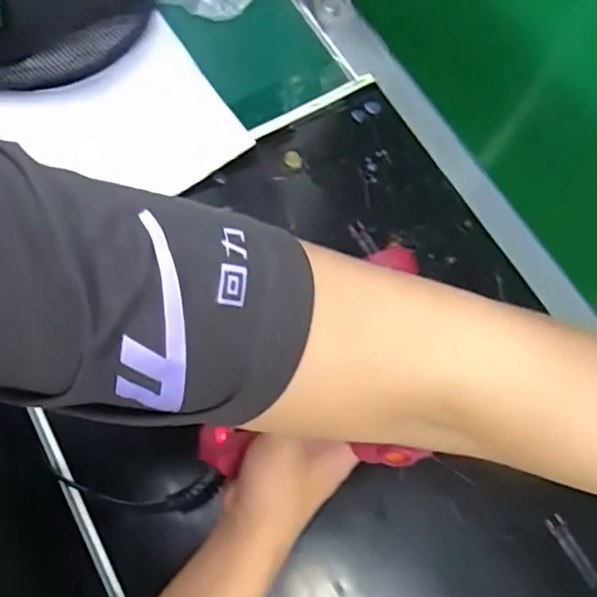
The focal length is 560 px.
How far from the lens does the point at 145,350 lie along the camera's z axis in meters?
0.17

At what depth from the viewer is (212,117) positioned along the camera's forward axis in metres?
0.48

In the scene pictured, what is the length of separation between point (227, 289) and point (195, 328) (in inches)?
0.63

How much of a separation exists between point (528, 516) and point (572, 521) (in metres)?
0.03

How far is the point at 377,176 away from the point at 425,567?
29.8cm

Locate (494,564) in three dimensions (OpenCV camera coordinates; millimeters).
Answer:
(130, 176, 357)

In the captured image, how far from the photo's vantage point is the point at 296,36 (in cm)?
50.8

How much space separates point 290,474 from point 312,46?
14.63 inches

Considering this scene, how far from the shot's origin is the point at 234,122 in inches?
18.93

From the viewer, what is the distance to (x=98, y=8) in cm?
52.0

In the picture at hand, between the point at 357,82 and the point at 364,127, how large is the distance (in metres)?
0.05

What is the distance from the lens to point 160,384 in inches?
7.12

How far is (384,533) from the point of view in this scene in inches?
14.13

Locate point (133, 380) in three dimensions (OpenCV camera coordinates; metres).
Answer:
(-0.052, 0.027, 0.178)

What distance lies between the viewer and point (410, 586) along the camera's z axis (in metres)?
0.35

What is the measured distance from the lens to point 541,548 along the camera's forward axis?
0.36 meters

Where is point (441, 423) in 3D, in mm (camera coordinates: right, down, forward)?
(54, 47, 206)

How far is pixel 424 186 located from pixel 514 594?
1.003 ft
